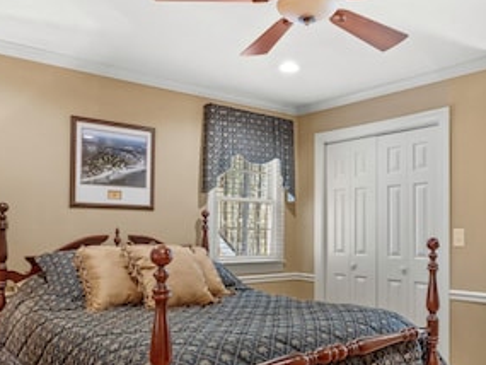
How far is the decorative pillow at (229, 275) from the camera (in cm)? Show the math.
Edges: (215, 261), (244, 289)
Real span ≈ 29.3 cm
Span in pixels = √((244 − 215)² + (289 − 261)²) = 40 px
Focal length ≈ 510 px
Depth = focal length × real span / span in pixels = 510 × 29.3 / 40 = 373.6 cm
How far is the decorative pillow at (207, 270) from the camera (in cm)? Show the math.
Edges: (194, 246), (222, 297)
Real span ≈ 38.4 cm
Span in pixels = √((222 − 194)² + (297 − 246)²) = 58 px
Depth = focal length × real span / span in pixels = 510 × 38.4 / 58 = 337.7 cm
